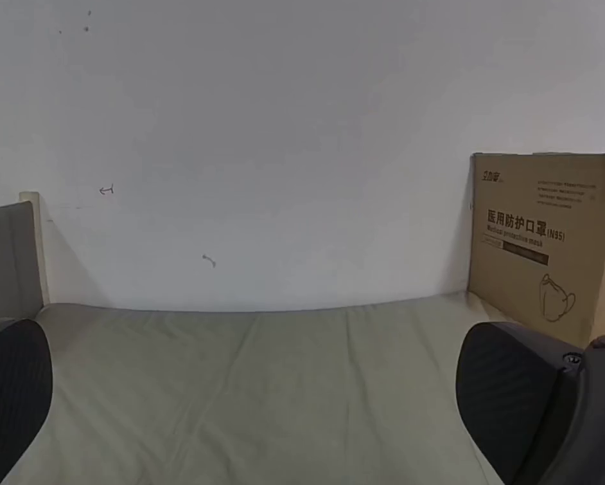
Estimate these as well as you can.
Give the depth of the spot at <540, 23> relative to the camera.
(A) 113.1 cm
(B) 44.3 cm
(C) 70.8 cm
(A)
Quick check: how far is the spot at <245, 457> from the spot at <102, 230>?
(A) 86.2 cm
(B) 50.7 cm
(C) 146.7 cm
(A)
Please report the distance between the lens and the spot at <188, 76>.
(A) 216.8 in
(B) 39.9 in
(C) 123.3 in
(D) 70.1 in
(B)
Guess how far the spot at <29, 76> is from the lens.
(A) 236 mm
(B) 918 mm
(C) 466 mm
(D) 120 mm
(B)
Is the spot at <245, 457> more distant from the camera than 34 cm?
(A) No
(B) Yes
(B)
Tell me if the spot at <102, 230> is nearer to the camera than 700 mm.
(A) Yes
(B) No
(B)
